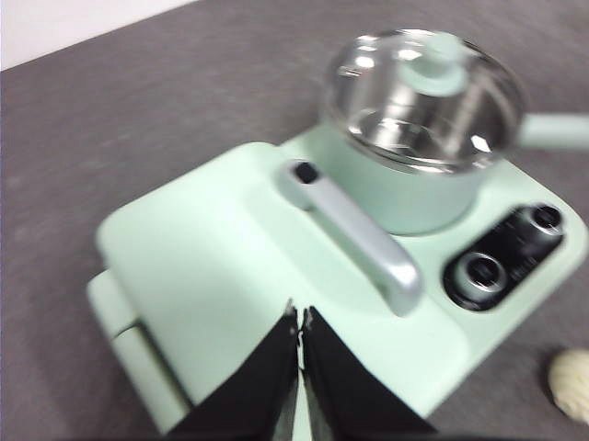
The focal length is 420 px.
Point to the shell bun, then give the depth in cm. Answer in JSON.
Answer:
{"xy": [572, 380], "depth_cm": 32.4}

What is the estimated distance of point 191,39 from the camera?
0.606 m

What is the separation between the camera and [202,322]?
0.926 feet

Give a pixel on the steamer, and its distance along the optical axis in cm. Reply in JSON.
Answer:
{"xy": [414, 197], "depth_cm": 31.7}

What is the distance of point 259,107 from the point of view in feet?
1.738

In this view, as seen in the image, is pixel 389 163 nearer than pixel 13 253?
Yes

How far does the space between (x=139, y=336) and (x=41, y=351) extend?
0.419ft

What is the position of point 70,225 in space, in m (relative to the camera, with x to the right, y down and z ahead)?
(-0.233, 0.005, 0.424)

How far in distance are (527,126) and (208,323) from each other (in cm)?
30.5

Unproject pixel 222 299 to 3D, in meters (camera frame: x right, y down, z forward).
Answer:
(-0.055, 0.055, 0.291)

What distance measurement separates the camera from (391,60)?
36.4cm

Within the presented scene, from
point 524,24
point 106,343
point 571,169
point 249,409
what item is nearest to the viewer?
point 249,409

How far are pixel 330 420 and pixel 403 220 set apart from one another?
0.285 meters

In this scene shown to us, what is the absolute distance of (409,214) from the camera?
337 millimetres

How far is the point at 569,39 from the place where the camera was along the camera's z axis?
0.630 m

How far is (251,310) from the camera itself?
0.287 metres

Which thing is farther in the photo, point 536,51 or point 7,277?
point 536,51

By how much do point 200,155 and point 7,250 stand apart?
21.1 centimetres

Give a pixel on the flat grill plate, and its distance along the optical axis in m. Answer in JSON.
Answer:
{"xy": [231, 266], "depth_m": 0.305}

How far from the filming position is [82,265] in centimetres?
40.0
